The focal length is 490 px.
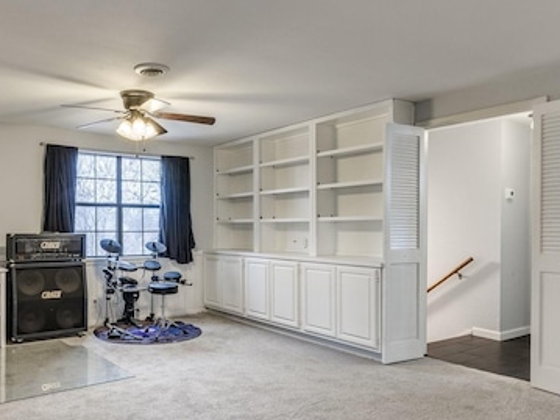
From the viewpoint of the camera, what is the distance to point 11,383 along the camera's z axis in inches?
133

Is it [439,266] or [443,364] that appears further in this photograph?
[439,266]

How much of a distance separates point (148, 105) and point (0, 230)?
2351mm

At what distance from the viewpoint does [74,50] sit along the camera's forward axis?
3.01 meters

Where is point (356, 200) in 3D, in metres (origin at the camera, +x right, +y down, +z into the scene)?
(0.79, -0.09, 5.47)

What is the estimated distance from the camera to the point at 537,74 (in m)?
4.05

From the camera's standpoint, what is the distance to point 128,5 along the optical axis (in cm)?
247

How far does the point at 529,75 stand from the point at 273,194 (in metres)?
2.95

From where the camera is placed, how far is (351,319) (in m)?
4.65

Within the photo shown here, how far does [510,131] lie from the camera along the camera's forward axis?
19.6ft

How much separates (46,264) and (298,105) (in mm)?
3006

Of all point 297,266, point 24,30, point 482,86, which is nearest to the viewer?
point 24,30

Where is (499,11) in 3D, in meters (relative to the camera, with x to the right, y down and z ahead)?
(1.13, -1.04, 2.86)

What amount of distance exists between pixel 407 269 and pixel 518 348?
1.61 m

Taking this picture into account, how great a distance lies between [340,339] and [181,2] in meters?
3.41

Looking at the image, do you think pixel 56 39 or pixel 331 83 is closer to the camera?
pixel 56 39

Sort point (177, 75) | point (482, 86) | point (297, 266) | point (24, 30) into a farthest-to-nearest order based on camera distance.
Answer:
point (297, 266) > point (482, 86) > point (177, 75) > point (24, 30)

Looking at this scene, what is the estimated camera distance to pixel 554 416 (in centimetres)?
335

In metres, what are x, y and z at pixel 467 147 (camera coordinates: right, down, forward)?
(2.05, -0.68, 5.93)

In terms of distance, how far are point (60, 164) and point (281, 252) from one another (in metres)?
2.83

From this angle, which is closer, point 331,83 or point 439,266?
point 331,83

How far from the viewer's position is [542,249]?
391 centimetres

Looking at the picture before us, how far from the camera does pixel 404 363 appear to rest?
451cm
